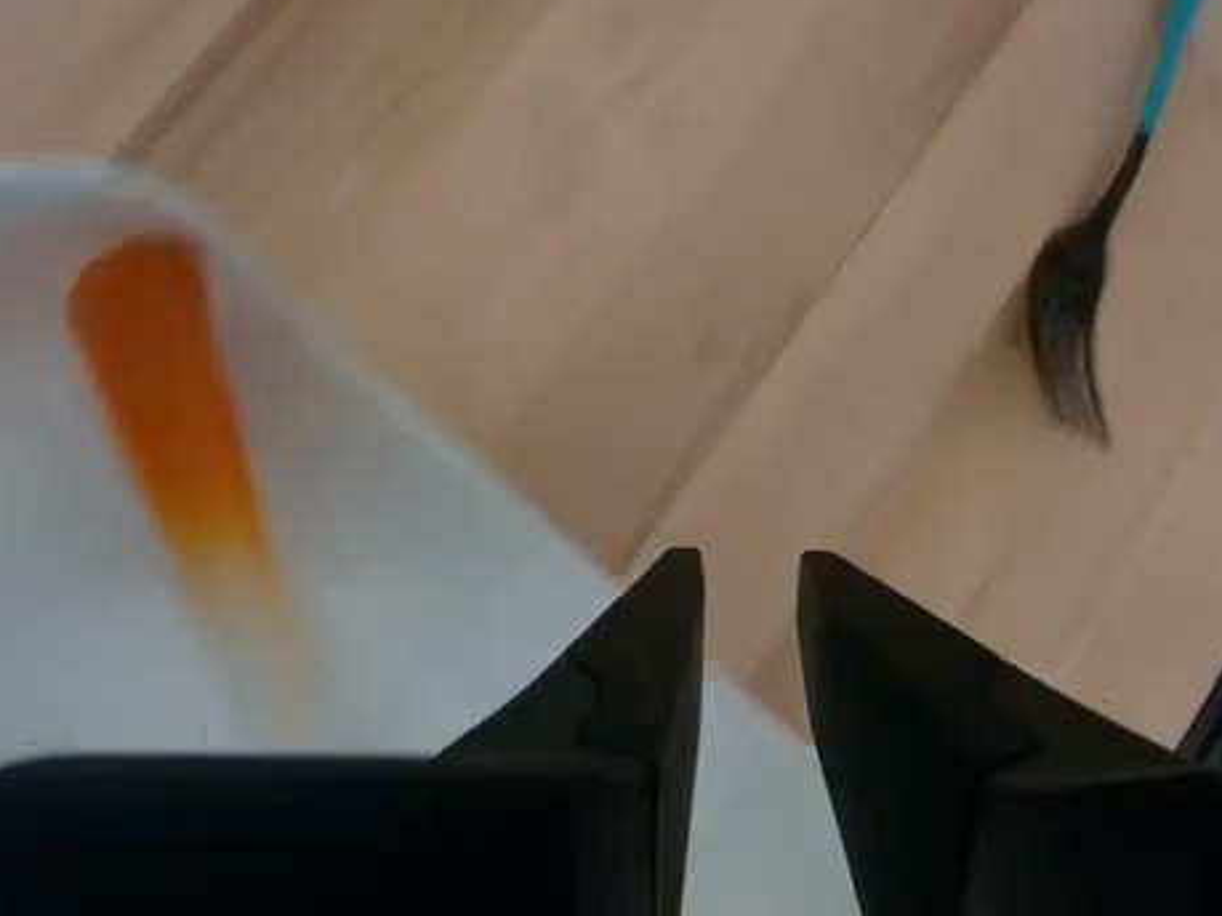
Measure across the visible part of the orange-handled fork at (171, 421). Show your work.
Real span: about 10.3 cm
Edge pixels: (122, 247), (258, 726)
Span in the image = sqrt((258 - 122)^2 + (726 - 247)^2) = 498 px
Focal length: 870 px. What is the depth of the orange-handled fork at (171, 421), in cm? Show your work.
Depth = focal length * real span / span in the image = 870 * 10.3 / 498 = 18.0 cm
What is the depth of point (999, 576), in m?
0.255
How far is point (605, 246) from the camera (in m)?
0.203
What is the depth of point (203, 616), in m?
0.180
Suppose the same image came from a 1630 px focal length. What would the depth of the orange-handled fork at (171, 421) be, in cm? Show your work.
Depth = focal length * real span / span in the image = 1630 * 10.3 / 498 = 33.7 cm
